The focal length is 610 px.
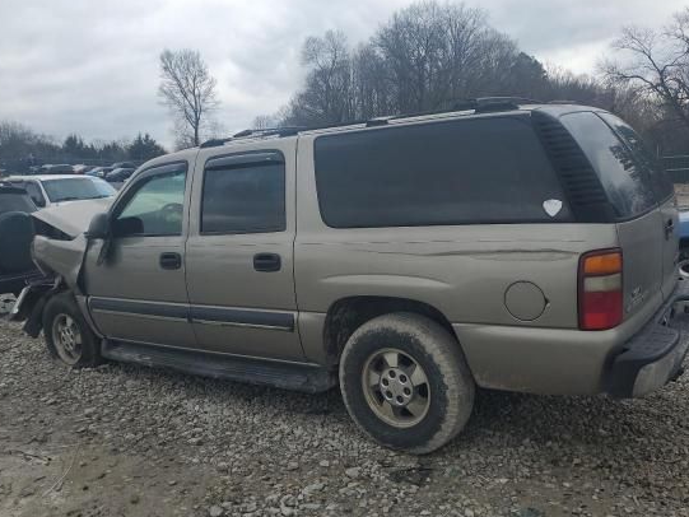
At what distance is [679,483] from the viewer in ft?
9.76

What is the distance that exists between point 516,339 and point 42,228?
15.3 feet

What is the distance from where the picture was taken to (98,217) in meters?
4.68

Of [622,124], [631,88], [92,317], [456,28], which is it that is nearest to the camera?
[622,124]

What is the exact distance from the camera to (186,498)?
3.20 m

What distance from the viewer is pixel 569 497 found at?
9.65 feet

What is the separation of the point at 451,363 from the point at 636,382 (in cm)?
90

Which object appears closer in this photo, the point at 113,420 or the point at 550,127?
the point at 550,127

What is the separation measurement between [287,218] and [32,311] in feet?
11.3

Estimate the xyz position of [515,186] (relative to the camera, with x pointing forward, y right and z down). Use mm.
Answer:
(3002, 848, -357)

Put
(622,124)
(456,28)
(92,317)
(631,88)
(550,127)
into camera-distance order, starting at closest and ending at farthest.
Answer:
(550,127) → (622,124) → (92,317) → (631,88) → (456,28)

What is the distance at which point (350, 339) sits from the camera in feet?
11.7

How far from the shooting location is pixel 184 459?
11.9 ft

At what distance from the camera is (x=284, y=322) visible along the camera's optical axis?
3.80 metres

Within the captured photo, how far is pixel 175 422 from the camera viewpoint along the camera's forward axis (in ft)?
13.7

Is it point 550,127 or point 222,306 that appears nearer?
point 550,127

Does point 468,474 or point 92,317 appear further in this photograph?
point 92,317

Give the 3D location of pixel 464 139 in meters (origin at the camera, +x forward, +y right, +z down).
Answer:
(3.19, 0.63, -0.62)

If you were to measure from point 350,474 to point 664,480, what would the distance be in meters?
1.62

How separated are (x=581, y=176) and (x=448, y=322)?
1.00 m

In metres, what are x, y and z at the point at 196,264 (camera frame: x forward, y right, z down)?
(4.18, -1.00, 0.04)

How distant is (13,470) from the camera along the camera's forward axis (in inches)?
145

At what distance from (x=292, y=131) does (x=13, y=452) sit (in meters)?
2.72
